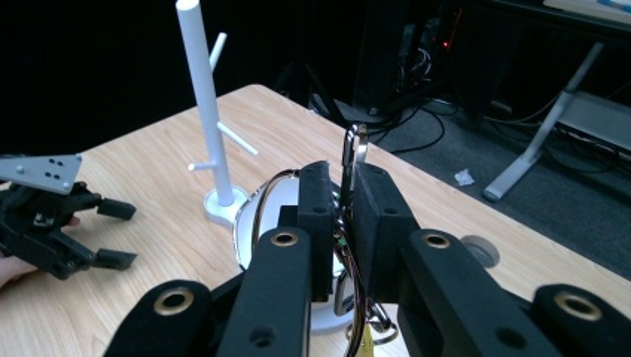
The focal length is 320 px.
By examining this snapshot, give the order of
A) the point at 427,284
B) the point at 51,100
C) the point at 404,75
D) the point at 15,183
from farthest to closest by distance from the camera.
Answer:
the point at 404,75
the point at 51,100
the point at 15,183
the point at 427,284

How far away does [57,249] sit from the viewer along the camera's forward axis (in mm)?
310

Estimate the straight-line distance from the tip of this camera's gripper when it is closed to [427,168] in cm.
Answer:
151.2

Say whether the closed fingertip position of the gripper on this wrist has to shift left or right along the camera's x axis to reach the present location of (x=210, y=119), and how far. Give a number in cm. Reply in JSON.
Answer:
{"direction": "left", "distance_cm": 11.9}

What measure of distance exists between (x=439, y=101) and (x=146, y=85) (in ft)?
5.212

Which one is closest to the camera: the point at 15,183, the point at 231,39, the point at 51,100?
the point at 15,183

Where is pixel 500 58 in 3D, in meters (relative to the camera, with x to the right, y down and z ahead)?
(0.770, -0.495, 1.331)

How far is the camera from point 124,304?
34.2cm

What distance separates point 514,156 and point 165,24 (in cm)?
164.9

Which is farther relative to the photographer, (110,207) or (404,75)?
(404,75)

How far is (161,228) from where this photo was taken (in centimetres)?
41.8

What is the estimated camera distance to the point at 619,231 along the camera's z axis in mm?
1287

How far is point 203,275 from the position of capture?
0.369m

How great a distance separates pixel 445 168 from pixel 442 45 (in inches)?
31.15

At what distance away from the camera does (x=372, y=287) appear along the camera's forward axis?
8.2cm

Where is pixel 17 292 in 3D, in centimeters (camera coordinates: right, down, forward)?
(-32.3, 12.4, 35.0)

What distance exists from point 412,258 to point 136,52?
1.308m

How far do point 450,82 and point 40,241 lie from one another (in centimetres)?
203.5

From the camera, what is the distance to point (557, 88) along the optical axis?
1572mm

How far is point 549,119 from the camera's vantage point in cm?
136.8

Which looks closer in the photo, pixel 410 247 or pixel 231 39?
pixel 410 247

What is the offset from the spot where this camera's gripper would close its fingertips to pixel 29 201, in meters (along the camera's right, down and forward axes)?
(-0.274, 0.015, 0.185)

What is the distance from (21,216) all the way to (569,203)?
1754 millimetres

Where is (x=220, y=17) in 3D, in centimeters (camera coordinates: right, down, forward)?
(-37.6, -64.6, 129.0)

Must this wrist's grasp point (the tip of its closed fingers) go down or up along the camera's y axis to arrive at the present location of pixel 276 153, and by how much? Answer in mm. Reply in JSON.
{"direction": "up", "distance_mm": 47}

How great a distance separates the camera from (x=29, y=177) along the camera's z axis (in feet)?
0.921

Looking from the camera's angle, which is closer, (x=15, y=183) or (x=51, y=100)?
(x=15, y=183)
